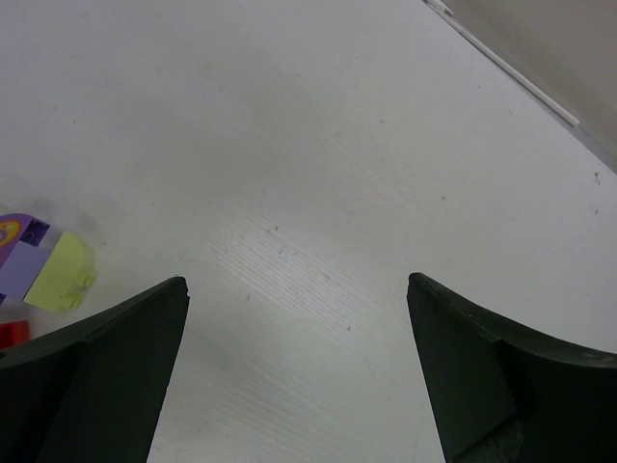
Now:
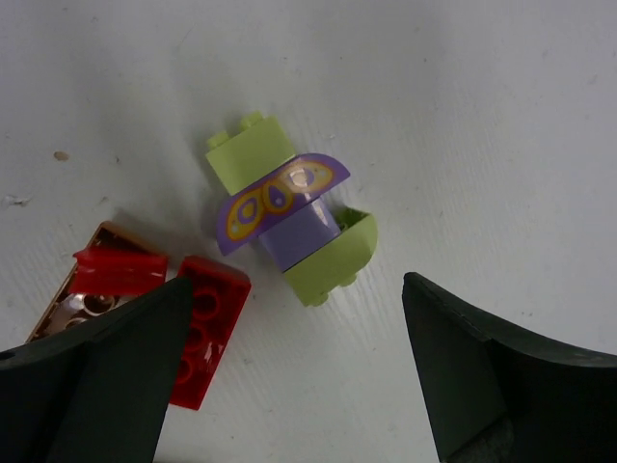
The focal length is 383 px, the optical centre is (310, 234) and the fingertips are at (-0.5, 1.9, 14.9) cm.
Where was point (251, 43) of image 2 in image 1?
out of view
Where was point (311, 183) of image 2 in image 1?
[6, 237]
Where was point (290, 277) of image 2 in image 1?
[33, 300]
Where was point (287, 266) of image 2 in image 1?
[24, 293]
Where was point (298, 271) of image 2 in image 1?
[36, 293]
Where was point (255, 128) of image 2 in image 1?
out of view
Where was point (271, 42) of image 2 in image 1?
out of view
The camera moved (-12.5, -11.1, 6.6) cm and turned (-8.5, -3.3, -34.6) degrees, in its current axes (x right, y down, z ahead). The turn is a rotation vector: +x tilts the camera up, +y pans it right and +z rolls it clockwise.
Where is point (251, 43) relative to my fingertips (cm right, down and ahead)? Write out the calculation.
Match in image 1: out of view, so can't triangulate
Depth ≈ 17.2 cm
Right of the camera = (x − centre x) × depth / focal length = (251 − 310) × 17.2 / 383 = -2.6 cm
Down from the camera = (y − centre y) × depth / focal length = (43 − 234) × 17.2 / 383 = -8.6 cm
Offset = (right, down, depth) − fingertips = (-2.6, -8.6, 17.2) − (-0.5, 1.9, 14.9) = (-2.1, -10.5, 2.3) cm
Would closing now pinch that exact spot? no
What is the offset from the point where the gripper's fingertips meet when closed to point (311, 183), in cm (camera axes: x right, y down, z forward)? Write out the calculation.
Match in image 1: (6, 237)
Lens distortion: small
With the camera's turn undone = (6, 237) rotated by (8.5, 3.3, 34.6) degrees = (95, 16)
Parallax in x = 95 − 311 = -216 px
Pixels from centre = 95 − 310 = -215 px
Depth = (focal length × move right − pixels from centre × move ahead) / parallax = (383 × (-12.5) − (-215) × 6.6) / (-216) = (-4787.5 − (-1419)) / (-216) = -3368.5 / (-216) = 15.6 cm
Right of the camera = (x − centre x) × depth / focal length = (311 − 310) × 15.6 / 383 = 0.0 cm
Down from the camera = (y − centre y) × depth / focal length = (183 − 234) × 15.6 / 383 = -2.1 cm
Offset = (right, down, depth) − fingertips = (0.0, -2.1, 15.6) − (-0.5, 1.9, 14.9) = (0.5, -4.0, 0.7) cm
Would closing now pinch that exact spot? no
